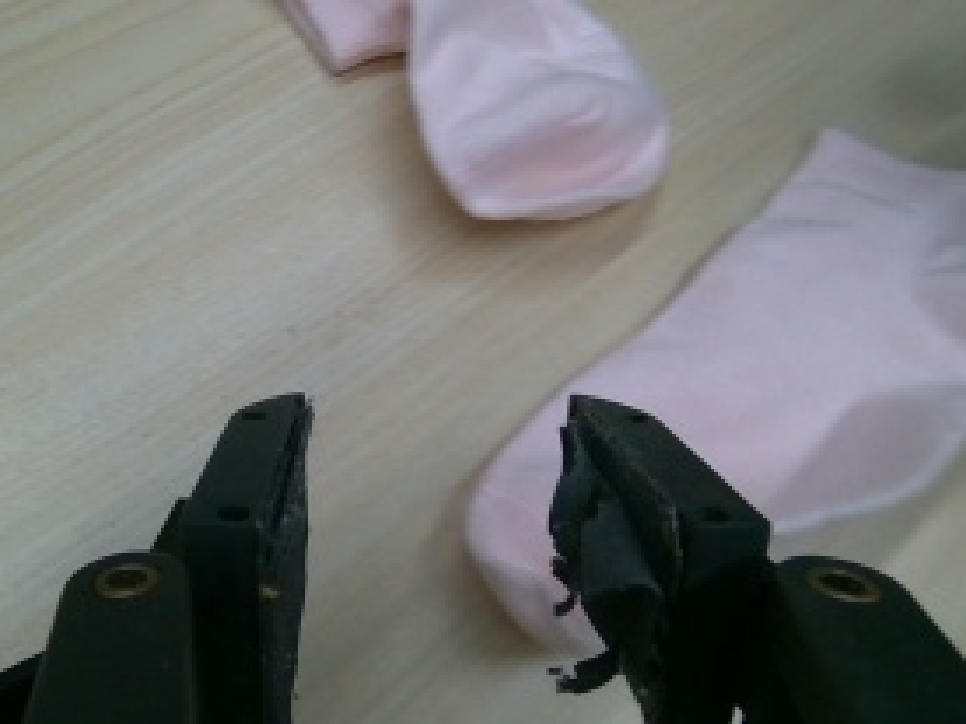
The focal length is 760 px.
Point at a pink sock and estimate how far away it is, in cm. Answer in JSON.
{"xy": [880, 320], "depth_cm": 18.3}
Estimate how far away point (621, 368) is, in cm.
17.3
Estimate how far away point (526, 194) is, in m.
0.174
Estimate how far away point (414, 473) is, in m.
0.158
